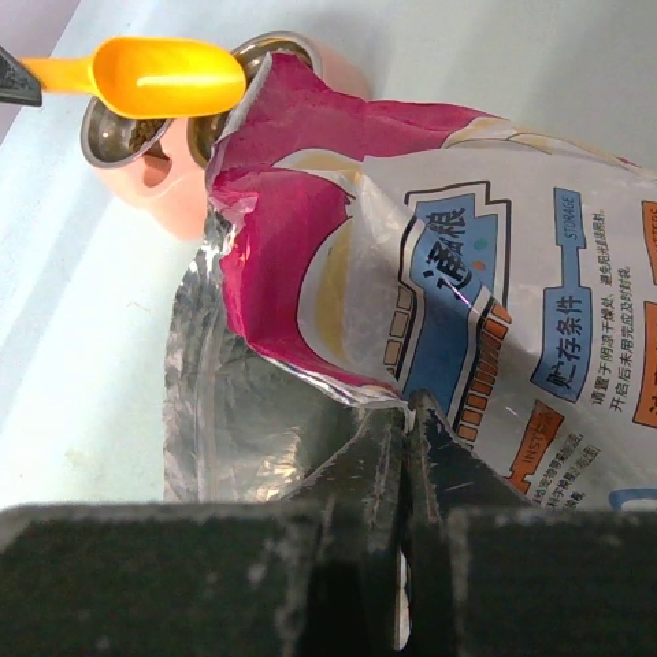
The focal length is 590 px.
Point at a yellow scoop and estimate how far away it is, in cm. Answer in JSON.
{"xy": [159, 78], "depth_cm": 45.8}
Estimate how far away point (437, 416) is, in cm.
12.2
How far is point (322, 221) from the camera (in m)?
0.143
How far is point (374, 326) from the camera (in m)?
0.140
